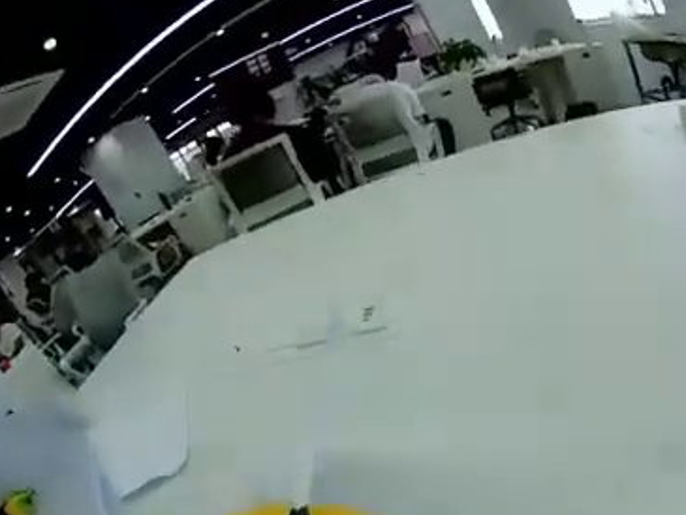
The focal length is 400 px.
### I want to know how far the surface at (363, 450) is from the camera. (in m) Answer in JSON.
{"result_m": 0.245}

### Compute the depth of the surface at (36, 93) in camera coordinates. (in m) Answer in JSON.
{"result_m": 2.481}

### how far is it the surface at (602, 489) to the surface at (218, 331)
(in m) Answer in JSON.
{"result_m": 0.502}

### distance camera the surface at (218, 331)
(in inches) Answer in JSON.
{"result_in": 21.1}

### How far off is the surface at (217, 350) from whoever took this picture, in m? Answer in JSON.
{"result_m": 0.486}

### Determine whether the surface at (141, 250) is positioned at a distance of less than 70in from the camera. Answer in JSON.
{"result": false}

